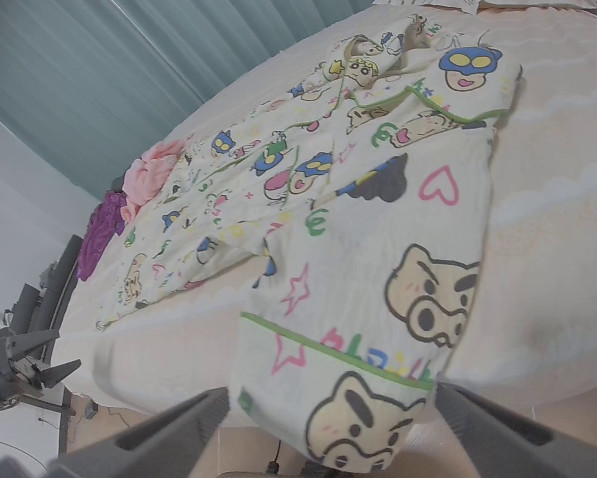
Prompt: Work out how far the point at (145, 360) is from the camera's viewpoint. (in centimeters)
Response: 19.7

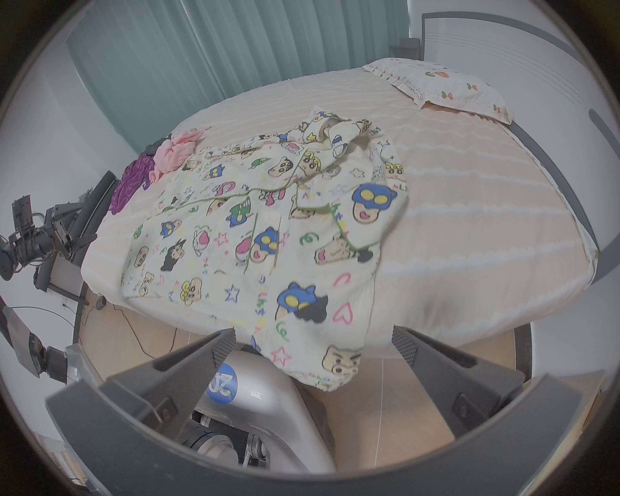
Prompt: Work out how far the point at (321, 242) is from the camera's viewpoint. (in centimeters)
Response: 18.0

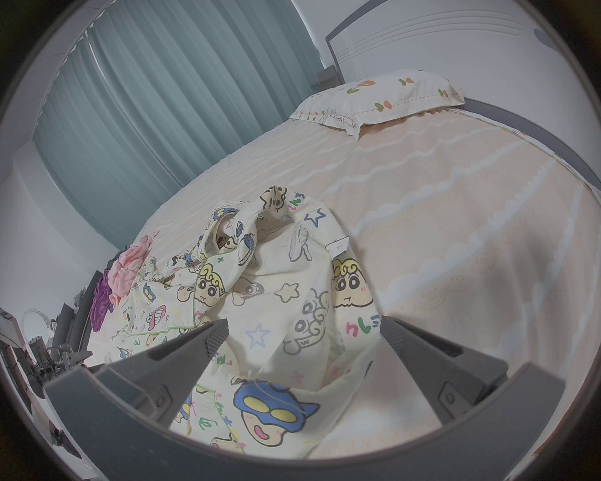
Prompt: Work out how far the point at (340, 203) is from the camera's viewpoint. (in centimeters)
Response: 19.3

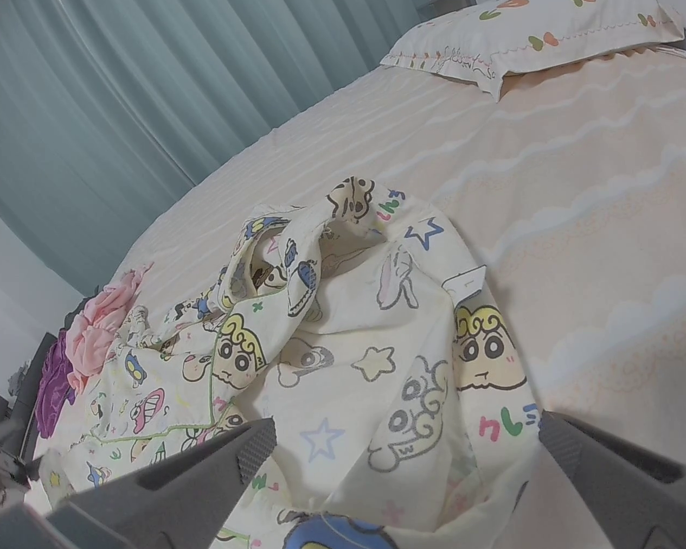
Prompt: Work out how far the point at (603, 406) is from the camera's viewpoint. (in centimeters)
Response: 6.9

